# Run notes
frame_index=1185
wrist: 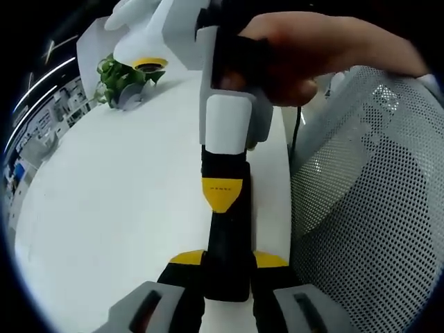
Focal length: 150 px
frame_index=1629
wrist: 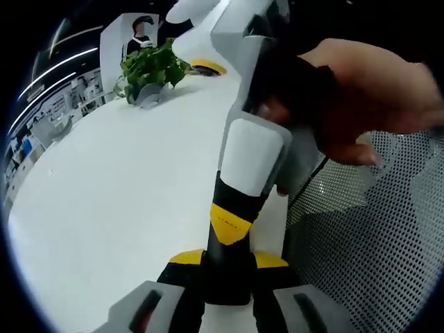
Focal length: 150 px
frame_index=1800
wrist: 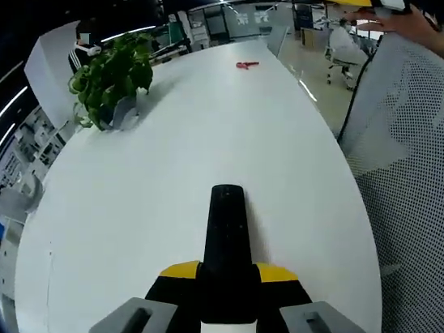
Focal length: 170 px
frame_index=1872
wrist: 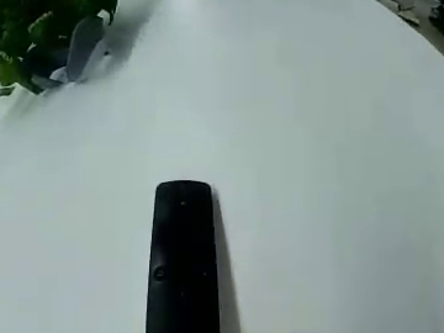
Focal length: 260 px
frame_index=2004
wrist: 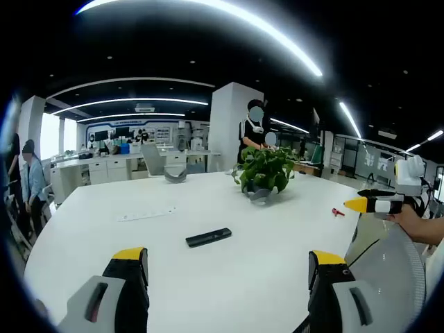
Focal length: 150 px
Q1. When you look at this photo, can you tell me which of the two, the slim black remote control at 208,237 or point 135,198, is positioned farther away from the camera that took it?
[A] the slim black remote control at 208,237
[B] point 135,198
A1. B

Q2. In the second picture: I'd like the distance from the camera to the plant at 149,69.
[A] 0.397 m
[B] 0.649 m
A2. A

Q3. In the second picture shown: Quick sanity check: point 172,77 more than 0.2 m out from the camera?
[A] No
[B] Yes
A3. B

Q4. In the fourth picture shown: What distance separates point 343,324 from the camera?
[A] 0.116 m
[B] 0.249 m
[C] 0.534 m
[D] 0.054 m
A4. A

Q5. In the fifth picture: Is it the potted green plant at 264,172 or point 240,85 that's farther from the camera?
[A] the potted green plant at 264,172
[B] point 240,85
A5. B

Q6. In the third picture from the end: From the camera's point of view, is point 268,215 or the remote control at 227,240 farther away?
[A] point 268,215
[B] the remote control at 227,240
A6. A

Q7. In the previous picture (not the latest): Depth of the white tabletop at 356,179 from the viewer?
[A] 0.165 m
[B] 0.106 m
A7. A

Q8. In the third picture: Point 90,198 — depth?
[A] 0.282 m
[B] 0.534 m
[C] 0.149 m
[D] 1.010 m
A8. A

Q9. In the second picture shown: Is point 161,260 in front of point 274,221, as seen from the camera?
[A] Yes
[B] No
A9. A

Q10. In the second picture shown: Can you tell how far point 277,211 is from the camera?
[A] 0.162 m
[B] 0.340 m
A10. A

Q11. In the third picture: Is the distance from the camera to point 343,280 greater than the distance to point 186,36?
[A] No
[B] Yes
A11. A

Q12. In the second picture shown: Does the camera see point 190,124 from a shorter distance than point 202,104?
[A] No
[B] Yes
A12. B

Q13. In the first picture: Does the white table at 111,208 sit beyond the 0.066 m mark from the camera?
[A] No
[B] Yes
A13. B

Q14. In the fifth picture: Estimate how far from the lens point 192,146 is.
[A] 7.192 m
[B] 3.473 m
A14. B

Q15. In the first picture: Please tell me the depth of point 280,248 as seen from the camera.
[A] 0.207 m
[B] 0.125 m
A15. B

